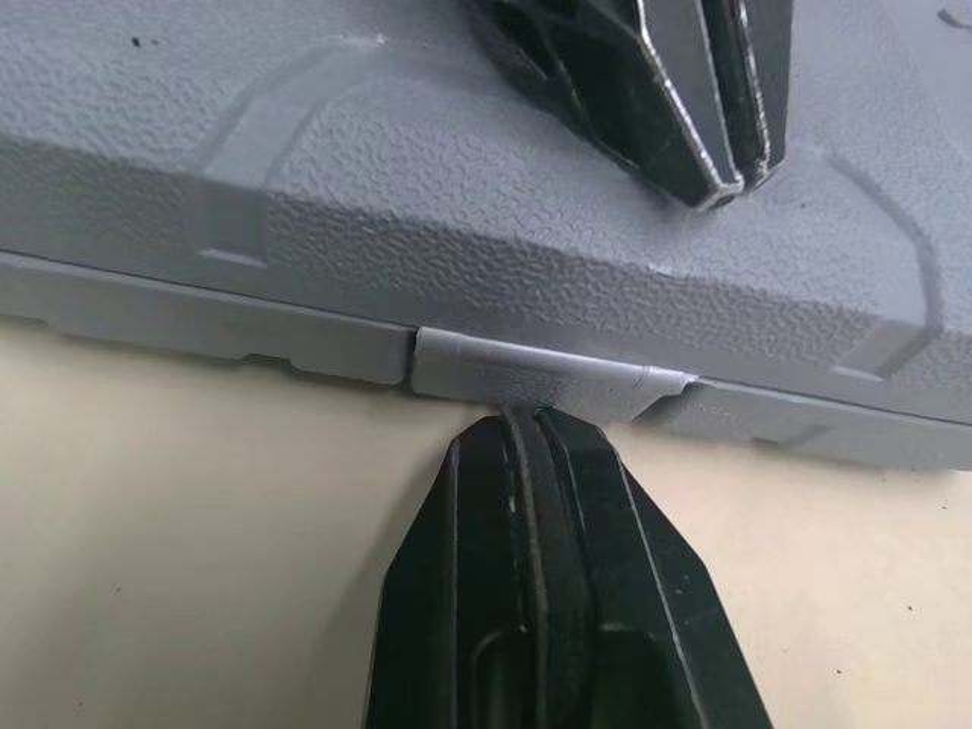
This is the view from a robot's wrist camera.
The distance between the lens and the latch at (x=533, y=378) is 8.6 centimeters.
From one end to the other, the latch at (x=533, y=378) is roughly 3.6 centimeters.
